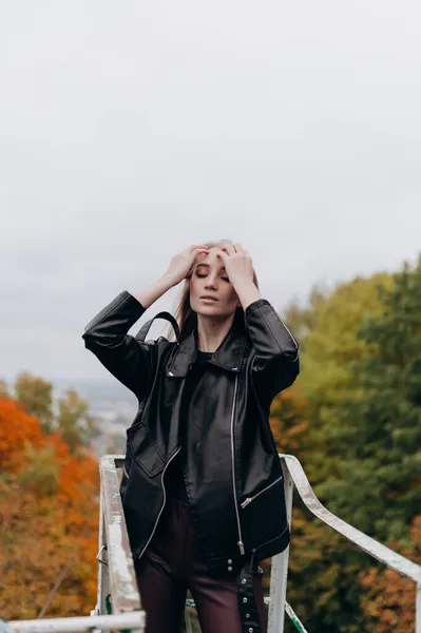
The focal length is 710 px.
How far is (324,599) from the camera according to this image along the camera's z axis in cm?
1914

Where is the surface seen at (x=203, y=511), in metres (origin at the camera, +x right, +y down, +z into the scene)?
(-0.02, 0.62, 2.25)

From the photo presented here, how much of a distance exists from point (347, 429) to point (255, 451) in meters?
18.1

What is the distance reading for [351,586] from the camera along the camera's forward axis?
62.6ft

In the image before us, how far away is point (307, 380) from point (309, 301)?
10106 mm

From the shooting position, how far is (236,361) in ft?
8.04

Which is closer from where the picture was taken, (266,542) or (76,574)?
(266,542)

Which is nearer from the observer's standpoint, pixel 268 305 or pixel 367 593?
pixel 268 305

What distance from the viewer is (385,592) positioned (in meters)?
16.1

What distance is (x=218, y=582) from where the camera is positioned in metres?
2.29

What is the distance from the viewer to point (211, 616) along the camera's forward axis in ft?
7.44

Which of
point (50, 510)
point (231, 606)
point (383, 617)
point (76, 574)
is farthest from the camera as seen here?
point (50, 510)

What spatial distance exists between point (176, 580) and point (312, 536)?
17970 millimetres

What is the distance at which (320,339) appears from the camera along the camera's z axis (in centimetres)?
2511

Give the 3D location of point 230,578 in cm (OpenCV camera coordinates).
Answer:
(7, 85, 230)

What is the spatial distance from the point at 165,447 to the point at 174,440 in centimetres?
5

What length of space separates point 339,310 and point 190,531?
2362cm

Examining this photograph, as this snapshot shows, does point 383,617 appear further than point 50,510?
No

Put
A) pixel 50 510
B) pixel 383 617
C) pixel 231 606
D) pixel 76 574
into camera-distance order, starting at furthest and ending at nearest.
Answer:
1. pixel 50 510
2. pixel 76 574
3. pixel 383 617
4. pixel 231 606

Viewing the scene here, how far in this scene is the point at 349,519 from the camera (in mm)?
19391

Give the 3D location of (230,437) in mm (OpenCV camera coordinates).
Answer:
(66, 396, 2312)

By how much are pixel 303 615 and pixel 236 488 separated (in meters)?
19.9

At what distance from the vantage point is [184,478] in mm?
2336
